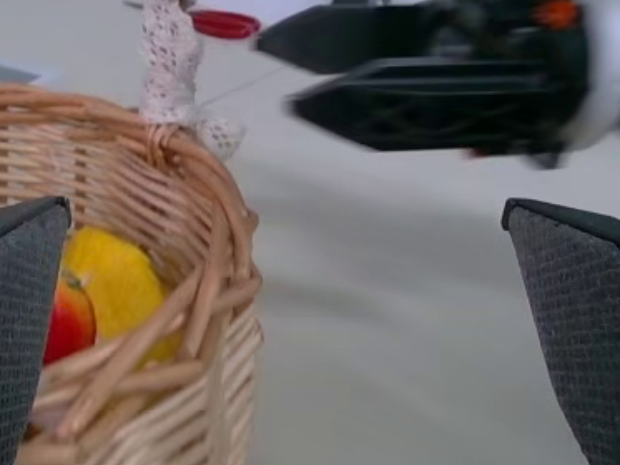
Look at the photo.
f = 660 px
(1) Say whether the point at (85,332) is located less than 0.1 m from the camera that shot this.
A) Yes
B) No
Solution: B
(2) Depth to the point at (615,0), please.
A) 0.047 m
B) 0.098 m
C) 0.205 m
Solution: C
(3) More than 0.1 m between the camera and the point at (186,236)?
A) Yes
B) No
Solution: A
(4) What's the distance from my viewpoint to the point at (434,108)?
A) 0.113 m
B) 0.191 m
Solution: B
(5) Tell me the distance from the viewpoint to the point at (155,155).
A) 0.107 m
B) 0.156 m
C) 0.228 m
D) 0.074 m
Solution: C
